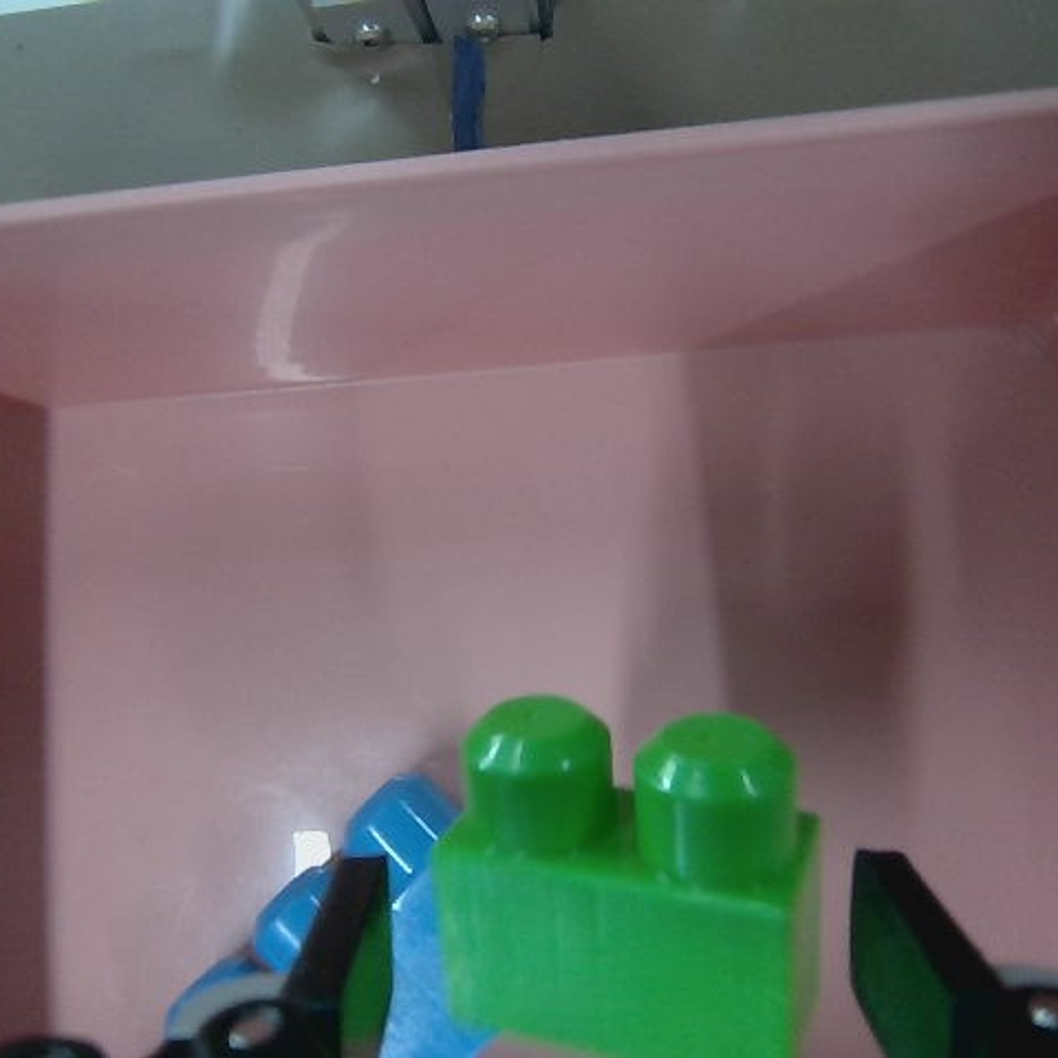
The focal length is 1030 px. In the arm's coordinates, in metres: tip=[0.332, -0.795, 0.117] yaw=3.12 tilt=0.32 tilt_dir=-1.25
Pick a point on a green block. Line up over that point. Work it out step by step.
Green block: at (638, 893)
Spot straight below the gripper: (617, 898)
Offset right in the image ≈ 0.004 m
Offset up in the image ≈ 0.003 m
Image right, in the arm's axes = (cos(yaw), sin(yaw)) = (cos(3.12), sin(3.12)) = (-1.000, 0.022)
Image up, in the arm's axes = (-sin(yaw), cos(yaw)) = (-0.022, -1.000)
Move = offset right × image right + offset up × image up = 0.004 × (-1.000, 0.022) + 0.003 × (-0.022, -1.000) = (-0.004, -0.003) m
Goal = tip + move = (0.332, -0.795) + (-0.004, -0.003) = (0.328, -0.798) m
Distance to move = √((-0.004)² + (-0.003)²) = 0.005 m
Lined up before the move (within 0.02 m)? 0.005 < 0.02, so yes
